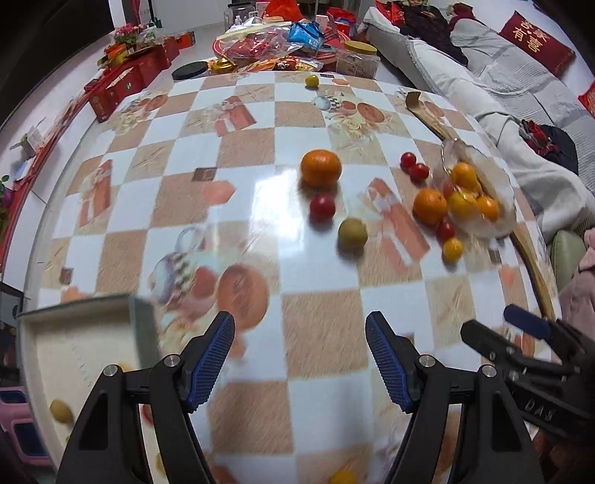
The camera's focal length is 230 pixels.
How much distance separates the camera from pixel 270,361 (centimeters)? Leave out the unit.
15.4
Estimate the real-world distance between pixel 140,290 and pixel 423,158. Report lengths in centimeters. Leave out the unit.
35.0
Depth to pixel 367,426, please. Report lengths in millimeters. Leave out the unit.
137
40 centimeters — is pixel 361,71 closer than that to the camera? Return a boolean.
false
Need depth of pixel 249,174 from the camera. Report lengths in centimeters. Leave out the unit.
21.6
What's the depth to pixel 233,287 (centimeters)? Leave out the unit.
17.4
